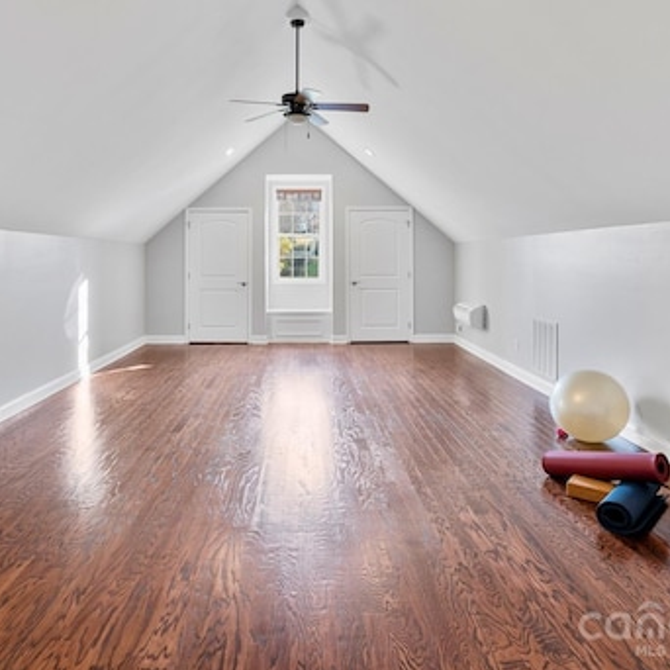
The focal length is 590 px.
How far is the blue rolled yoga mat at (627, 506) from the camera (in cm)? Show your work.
Edge pixels: (595, 508), (667, 508)
Actual size ≈ 32.1 cm
Size in pixels = 667 - 595 = 72 px
Depth = focal length * actual size / size in pixels = 590 * 32.1 / 72 = 263.0 cm
